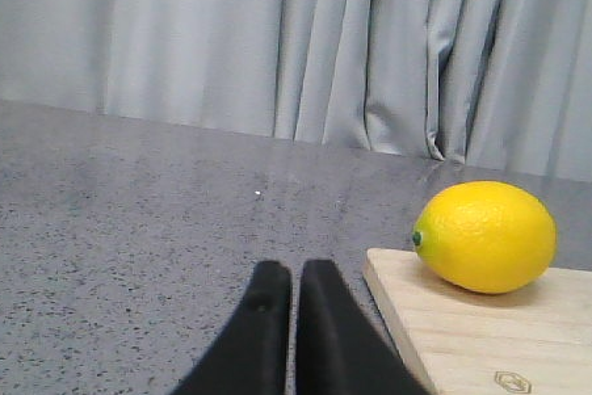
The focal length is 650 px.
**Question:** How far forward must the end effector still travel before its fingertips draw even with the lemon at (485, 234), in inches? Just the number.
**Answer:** 8.6

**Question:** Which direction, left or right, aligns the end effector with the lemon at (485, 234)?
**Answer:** right

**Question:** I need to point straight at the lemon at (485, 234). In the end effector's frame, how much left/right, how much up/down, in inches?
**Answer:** right 4.2, down 4.5

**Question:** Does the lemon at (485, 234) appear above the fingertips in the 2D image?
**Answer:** yes

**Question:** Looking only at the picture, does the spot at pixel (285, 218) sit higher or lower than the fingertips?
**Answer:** higher

